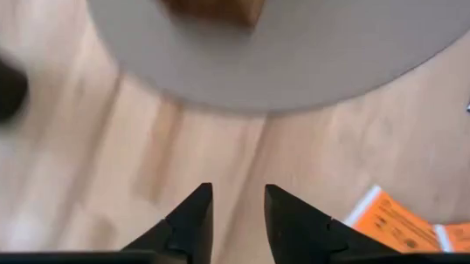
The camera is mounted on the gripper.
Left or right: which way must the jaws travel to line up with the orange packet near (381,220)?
Right.
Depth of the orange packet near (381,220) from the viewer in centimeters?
18.3 cm.
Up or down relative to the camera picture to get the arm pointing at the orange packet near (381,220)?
Down.
